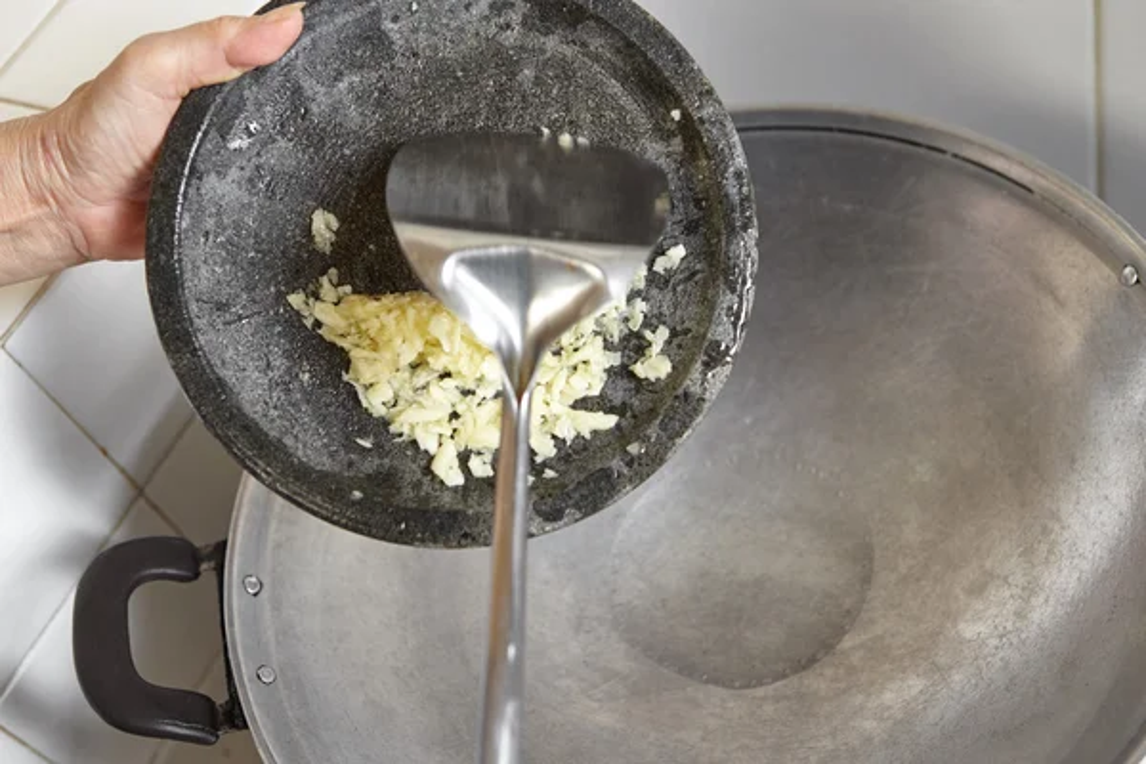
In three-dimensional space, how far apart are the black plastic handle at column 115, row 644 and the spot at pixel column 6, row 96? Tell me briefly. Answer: Around 0.277 m.
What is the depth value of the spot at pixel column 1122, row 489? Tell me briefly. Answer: Roughly 0.894 m from the viewpoint.
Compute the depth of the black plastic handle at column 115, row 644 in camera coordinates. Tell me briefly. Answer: 0.850 m or so.
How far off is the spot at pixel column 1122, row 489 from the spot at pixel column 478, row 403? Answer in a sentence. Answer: I get 0.327 m.
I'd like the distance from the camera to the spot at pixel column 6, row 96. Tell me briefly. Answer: About 0.901 m.
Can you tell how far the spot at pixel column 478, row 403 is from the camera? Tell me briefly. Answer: 0.804 m, roughly.
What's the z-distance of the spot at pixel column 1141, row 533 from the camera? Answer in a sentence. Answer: The camera is 0.880 m from the spot at pixel column 1141, row 533.
